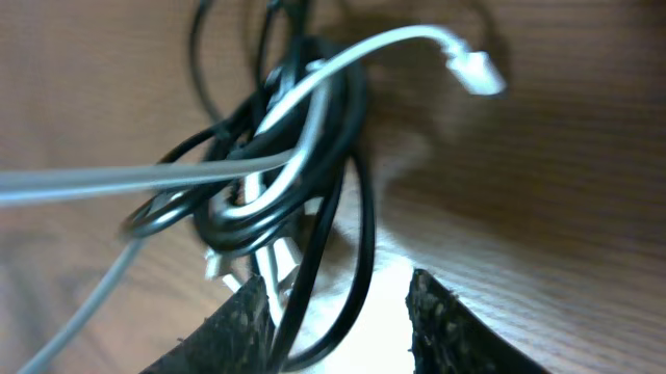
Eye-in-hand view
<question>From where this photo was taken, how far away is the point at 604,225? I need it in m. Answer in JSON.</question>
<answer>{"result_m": 0.106}</answer>
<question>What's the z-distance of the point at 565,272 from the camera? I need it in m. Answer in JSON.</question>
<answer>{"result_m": 0.111}</answer>
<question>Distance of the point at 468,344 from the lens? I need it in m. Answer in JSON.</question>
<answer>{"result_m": 0.063}</answer>
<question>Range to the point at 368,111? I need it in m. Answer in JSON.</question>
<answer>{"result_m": 0.138}</answer>
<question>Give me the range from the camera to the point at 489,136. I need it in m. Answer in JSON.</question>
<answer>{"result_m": 0.120}</answer>
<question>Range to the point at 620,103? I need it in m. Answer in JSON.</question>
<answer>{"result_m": 0.104}</answer>
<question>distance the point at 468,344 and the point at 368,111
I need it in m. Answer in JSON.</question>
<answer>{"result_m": 0.097}</answer>
